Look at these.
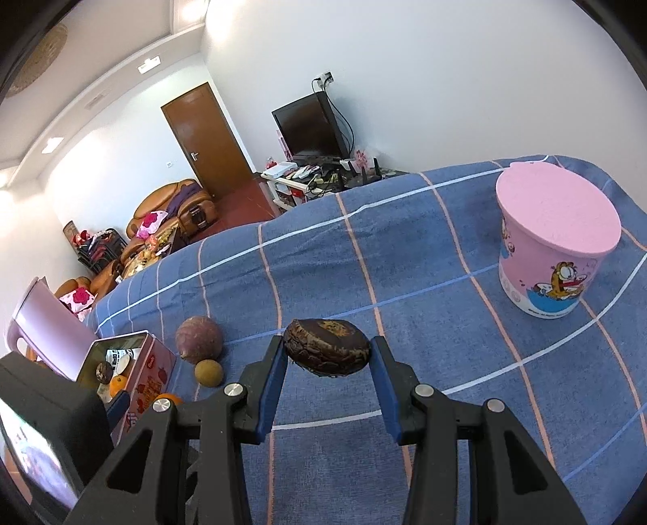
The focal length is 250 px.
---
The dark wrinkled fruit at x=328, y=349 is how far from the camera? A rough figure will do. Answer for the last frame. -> ~10cm
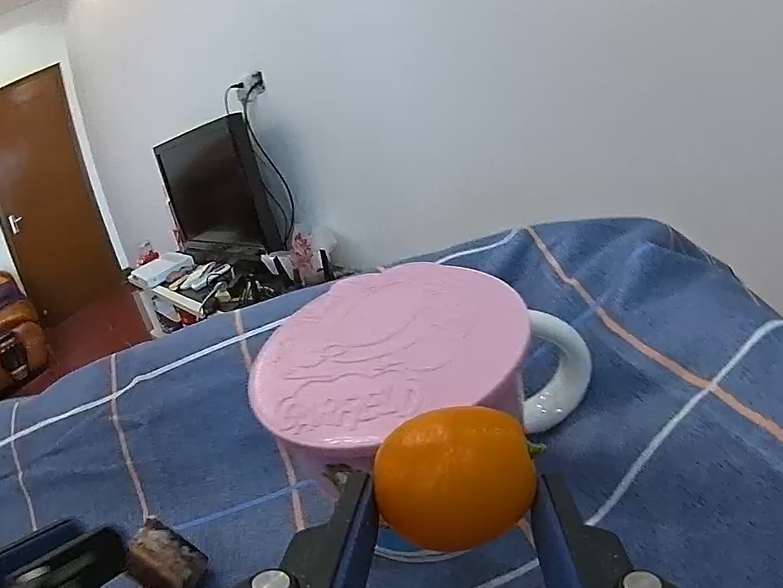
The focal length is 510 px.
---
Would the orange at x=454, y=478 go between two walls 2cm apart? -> Nope
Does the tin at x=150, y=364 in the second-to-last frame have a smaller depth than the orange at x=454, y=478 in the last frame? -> Nope
